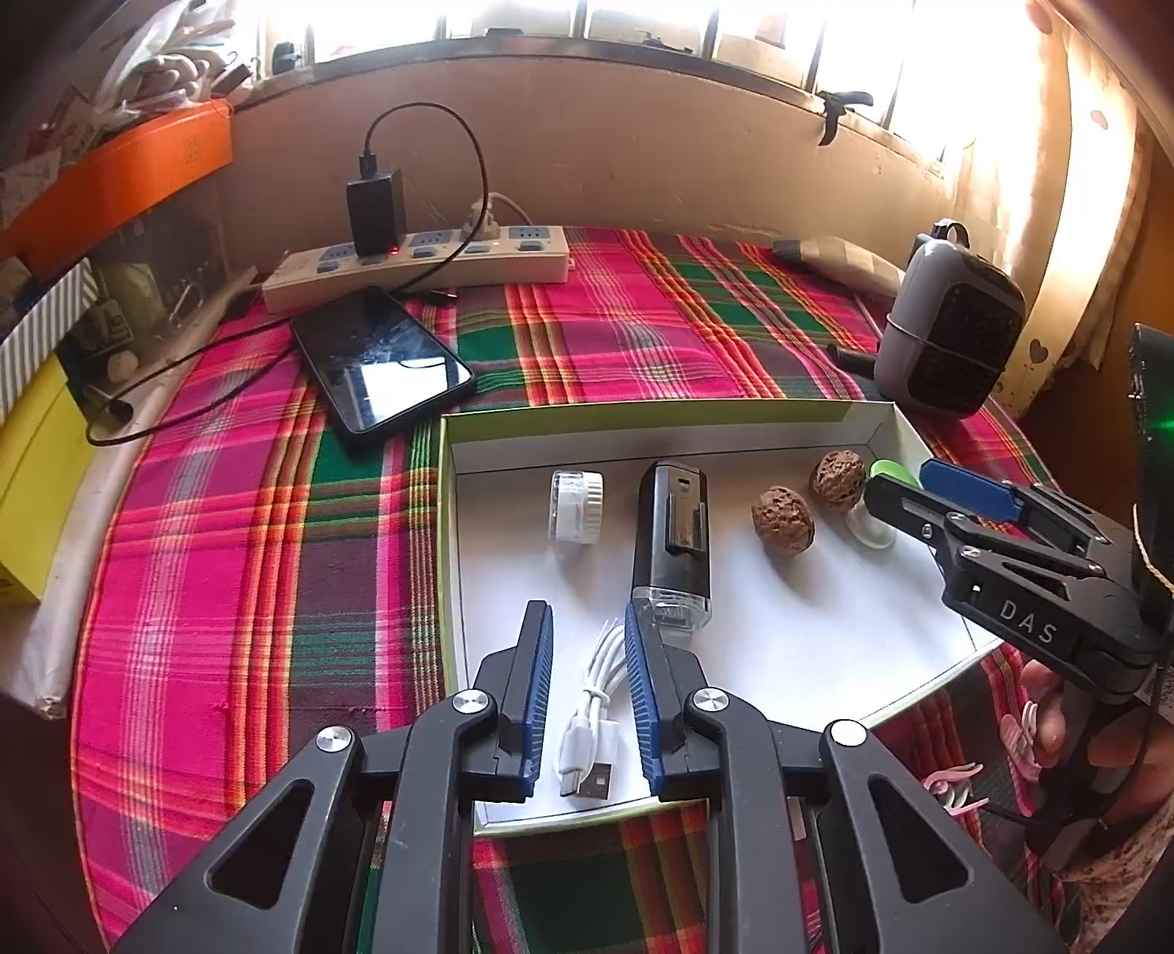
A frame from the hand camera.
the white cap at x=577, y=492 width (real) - 1.9 cm
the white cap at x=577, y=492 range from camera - 16.3 cm
